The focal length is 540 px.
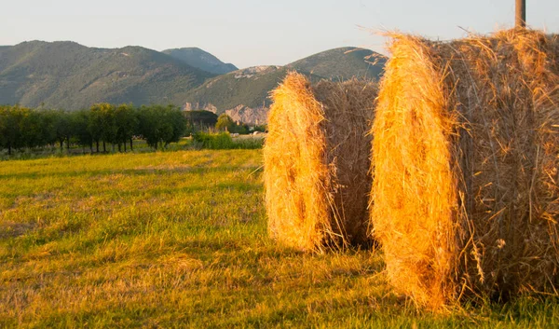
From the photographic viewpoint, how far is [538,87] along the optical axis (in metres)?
5.28

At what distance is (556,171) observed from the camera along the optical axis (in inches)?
200

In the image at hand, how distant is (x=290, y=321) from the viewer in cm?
540

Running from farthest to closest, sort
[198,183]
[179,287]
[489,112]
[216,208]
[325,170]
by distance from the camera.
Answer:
[198,183] > [216,208] > [325,170] > [179,287] > [489,112]

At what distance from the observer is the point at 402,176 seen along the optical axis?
5.83 meters

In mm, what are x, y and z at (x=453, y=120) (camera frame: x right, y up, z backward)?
(1650, 416, -5133)

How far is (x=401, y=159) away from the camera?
586 centimetres

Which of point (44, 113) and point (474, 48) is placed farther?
point (44, 113)

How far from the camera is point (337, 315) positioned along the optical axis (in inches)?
218

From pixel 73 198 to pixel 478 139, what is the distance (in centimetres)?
1169

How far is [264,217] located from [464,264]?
609 centimetres

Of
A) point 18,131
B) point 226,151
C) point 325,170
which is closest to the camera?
point 325,170

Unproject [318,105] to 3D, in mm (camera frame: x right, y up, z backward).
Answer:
(577, 875, -8062)

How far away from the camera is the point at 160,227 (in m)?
10.2

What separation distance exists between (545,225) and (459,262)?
88 centimetres

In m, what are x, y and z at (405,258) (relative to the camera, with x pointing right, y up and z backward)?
(1.33, -0.99, -5.71)

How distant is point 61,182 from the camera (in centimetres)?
1762

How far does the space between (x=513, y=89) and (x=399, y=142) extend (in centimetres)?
123

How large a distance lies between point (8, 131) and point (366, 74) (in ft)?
146

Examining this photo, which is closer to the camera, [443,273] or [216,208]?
[443,273]

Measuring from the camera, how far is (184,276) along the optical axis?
710 centimetres

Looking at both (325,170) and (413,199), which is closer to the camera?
(413,199)

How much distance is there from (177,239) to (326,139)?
309 centimetres
